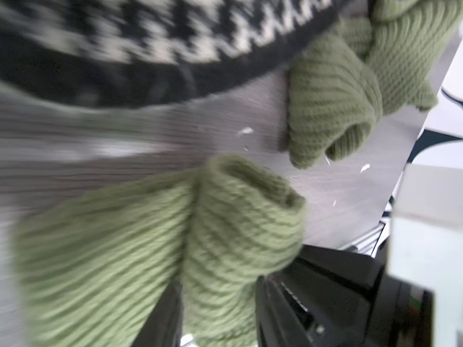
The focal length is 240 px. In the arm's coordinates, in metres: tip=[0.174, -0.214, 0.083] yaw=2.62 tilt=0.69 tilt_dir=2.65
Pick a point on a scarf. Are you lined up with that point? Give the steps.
Scarf: pixel (238, 221)
Spot straight below the gripper: (170, 242)
Gap right in the picture: about 0.023 m
Gap up in the picture: about 0.017 m
Picture right, in the arm's axes = (cos(yaw), sin(yaw)) = (cos(2.62), sin(2.62)) = (-0.867, 0.498)
Picture up, in the arm's axes = (-sin(yaw), cos(yaw)) = (-0.498, -0.867)
Move = gap right * picture right + gap up * picture up = 0.023 * (-0.867, 0.498) + 0.017 * (-0.498, -0.867) = (-0.028, -0.003) m
New position = tip + move = (0.174, -0.214) + (-0.028, -0.003) = (0.146, -0.217) m
Length of the move = sqrt((-0.028)^2 + (-0.003)^2) = 0.028 m
Lined up (within 0.02 m)? 0.028 >= 0.02, so no
